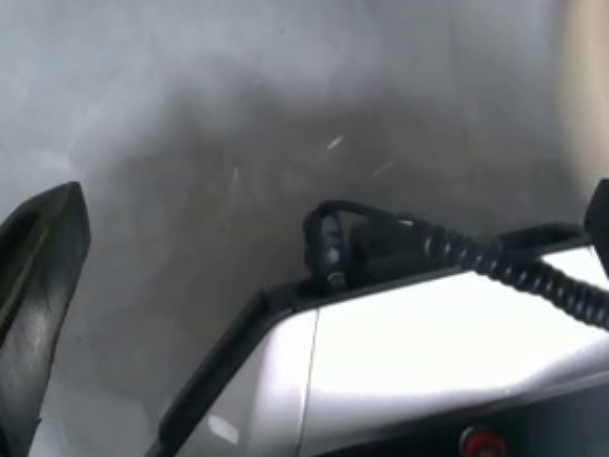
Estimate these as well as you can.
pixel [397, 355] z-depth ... 41.1 cm
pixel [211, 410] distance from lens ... 42.3 cm
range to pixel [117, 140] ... 59.6 cm
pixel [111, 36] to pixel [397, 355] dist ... 36.3 cm
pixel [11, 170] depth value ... 59.0 cm
